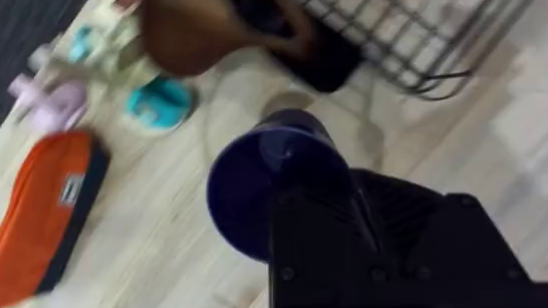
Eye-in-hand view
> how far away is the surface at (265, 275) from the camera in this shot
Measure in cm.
46.7 centimeters
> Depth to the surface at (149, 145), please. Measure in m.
0.471 meters
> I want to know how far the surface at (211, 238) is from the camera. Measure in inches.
18.5 inches
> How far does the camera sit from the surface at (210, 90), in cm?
45.9 centimeters
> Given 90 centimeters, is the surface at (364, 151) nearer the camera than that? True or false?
true
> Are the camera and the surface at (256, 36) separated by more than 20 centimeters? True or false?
true
